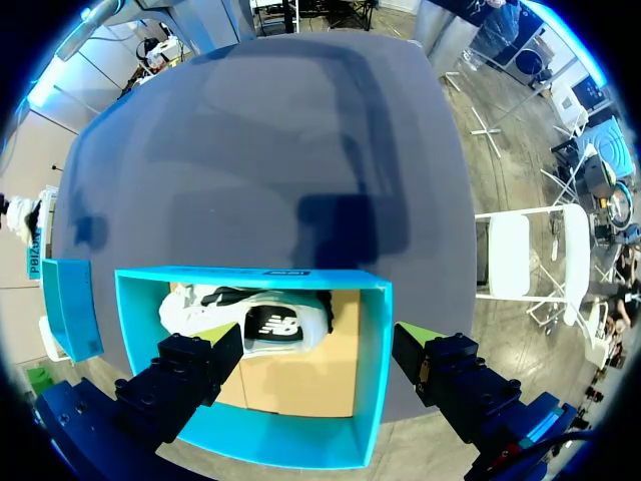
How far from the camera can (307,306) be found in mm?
240

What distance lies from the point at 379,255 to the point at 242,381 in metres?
0.341

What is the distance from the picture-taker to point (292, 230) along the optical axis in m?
0.338

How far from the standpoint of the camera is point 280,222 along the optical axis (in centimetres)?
33.9

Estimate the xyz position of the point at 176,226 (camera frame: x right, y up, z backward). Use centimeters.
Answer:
(-27.7, 3.6, -34.5)

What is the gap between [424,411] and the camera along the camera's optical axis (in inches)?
12.20

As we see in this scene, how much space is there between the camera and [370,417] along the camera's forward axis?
0.659 feet

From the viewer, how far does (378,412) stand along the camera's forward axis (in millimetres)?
184

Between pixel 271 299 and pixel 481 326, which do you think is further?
pixel 481 326

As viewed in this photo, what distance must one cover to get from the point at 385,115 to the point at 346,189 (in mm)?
185

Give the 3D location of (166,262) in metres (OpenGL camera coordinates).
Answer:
(-0.303, -0.033, -0.342)

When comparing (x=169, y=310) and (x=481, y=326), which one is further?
(x=481, y=326)

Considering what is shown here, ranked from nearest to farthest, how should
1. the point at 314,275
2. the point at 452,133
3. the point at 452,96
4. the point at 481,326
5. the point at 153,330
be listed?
1. the point at 314,275
2. the point at 153,330
3. the point at 452,133
4. the point at 481,326
5. the point at 452,96

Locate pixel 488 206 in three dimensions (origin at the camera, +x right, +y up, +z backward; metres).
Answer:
(1.184, 0.269, -1.114)

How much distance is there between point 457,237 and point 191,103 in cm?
65.8

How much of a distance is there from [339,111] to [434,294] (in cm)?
38.1

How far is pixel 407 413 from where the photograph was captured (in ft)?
1.019

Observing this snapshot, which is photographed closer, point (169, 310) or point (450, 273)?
point (169, 310)

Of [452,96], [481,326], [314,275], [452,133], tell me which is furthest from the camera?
[452,96]

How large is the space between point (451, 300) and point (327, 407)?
1.006ft

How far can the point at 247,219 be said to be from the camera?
34.1cm

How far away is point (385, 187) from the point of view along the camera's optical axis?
0.338 metres

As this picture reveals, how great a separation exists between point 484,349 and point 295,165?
1689mm
